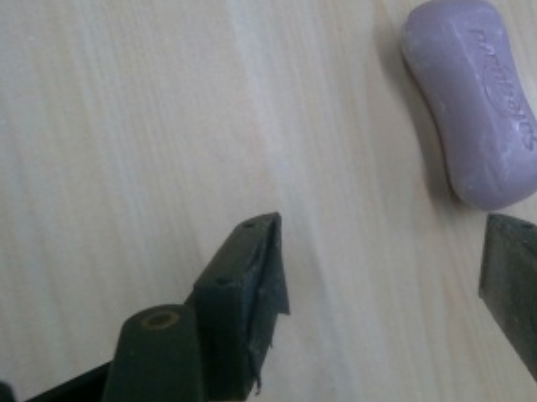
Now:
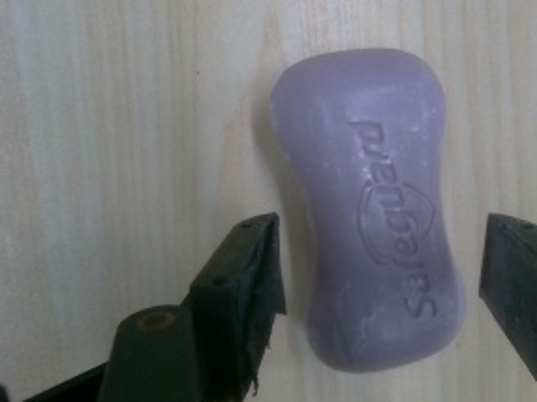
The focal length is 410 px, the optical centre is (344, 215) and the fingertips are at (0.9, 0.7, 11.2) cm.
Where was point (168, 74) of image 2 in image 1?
[323, 30]
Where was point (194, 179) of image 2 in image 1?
[352, 101]
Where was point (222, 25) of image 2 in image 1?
out of view
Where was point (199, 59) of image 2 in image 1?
[340, 19]
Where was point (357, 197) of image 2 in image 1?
[481, 75]
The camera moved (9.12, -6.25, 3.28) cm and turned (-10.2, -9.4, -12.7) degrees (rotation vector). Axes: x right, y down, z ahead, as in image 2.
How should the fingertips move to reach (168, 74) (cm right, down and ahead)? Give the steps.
Match in image 1: (323, 30)
Lens distortion: small
With the camera's turn undone = (323, 30) rotated by (10.2, 9.4, 12.7) degrees = (447, -62)
Shift in x = 447 - 168 = 279 px
Pixels from centre = 447 - 344 = 103 px
Depth = (focal length × move right - pixels from centre × move ahead) / shift = (410 × 9.12 - 103 × 3.28) / 279 = (3739.2 - 337.84) / 279 = 3401.36 / 279 = 12.2 cm
Right of the camera = (x - centre x) × depth / focal length = (168 - 344) × 12.2 / 410 = -5.2 cm
Down from the camera = (y - centre y) × depth / focal length = (74 - 215) × 12.2 / 410 = -4.2 cm
From the fingertips = (right, down, depth) - fingertips = (-5.2, -4.2, 12.2) - (0.9, 0.7, 11.2) = (-6.1, -4.9, 1.0) cm
Between the fingers? no
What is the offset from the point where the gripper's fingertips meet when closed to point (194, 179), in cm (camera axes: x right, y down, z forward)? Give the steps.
Match in image 1: (352, 101)
Lens distortion: small
With the camera's turn undone = (352, 101) rotated by (10.2, 9.4, 12.7) degrees = (459, 27)
Shift in x = 459 - 194 = 265 px
Pixels from centre = 459 - 344 = 115 px
Depth = (focal length × move right - pixels from centre × move ahead) / shift = (410 × 9.12 - 115 × 3.28) / 265 = (3739.2 - 377.2) / 265 = 3362 / 265 = 12.7 cm
Right of the camera = (x - centre x) × depth / focal length = (194 - 344) × 12.7 / 410 = -4.6 cm
Down from the camera = (y - centre y) × depth / focal length = (179 - 215) × 12.7 / 410 = -1.1 cm
From the fingertips = (right, down, depth) - fingertips = (-4.6, -1.1, 12.7) - (0.9, 0.7, 11.2) = (-5.5, -1.8, 1.5) cm
Between the fingers? no
